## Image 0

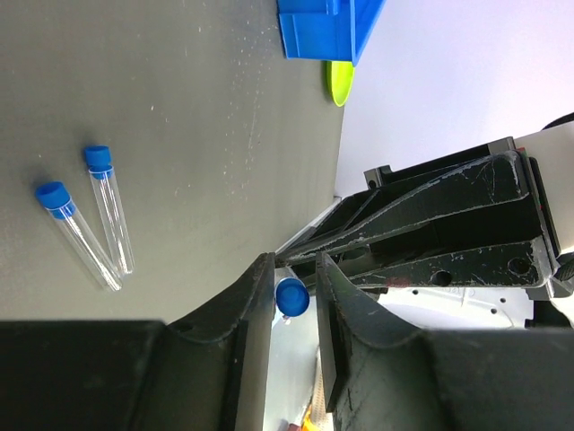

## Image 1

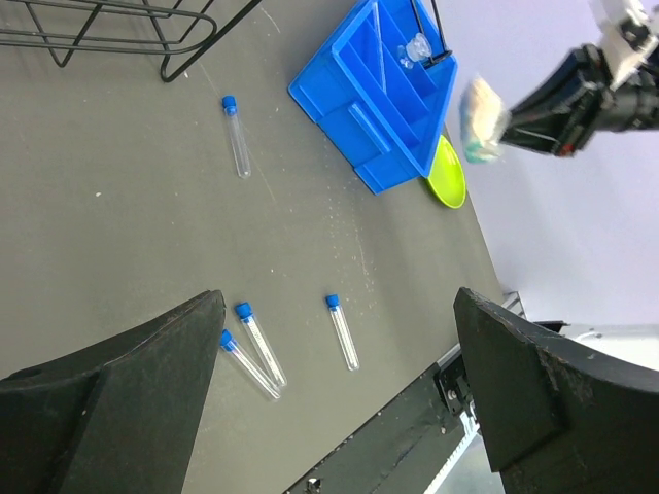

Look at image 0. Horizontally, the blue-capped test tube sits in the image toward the left.
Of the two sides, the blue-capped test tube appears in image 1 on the left.
